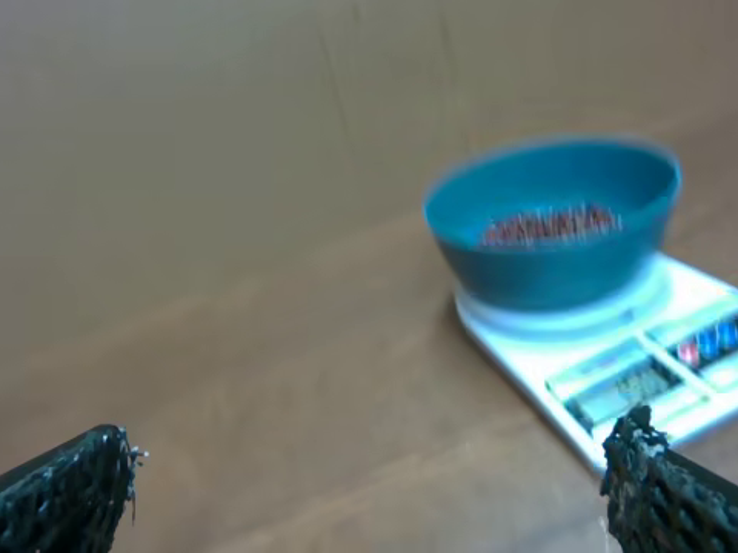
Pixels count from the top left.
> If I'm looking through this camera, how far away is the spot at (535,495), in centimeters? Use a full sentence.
The distance from the camera to the spot at (535,495) is 26.2 centimeters.
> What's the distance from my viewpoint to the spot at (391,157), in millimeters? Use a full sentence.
The range from the camera to the spot at (391,157) is 613 millimeters.
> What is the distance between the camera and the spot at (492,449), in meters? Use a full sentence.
The spot at (492,449) lies at roughly 0.294 meters from the camera.
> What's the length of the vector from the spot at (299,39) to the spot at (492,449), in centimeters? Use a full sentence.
As the crow flies, the spot at (299,39) to the spot at (492,449) is 45.7 centimeters.
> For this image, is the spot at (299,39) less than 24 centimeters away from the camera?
no
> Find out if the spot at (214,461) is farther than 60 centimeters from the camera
no
